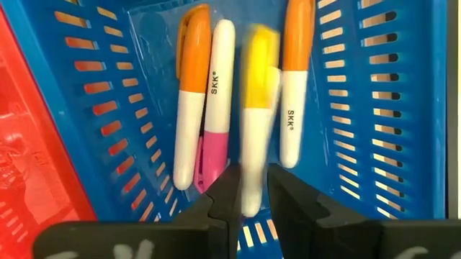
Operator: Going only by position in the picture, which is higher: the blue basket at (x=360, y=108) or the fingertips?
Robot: The blue basket at (x=360, y=108)
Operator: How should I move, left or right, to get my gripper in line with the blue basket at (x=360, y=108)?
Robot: Right
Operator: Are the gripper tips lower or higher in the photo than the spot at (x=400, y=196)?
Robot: Higher
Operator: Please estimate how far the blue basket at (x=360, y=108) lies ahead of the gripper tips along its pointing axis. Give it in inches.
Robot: 0.2 inches
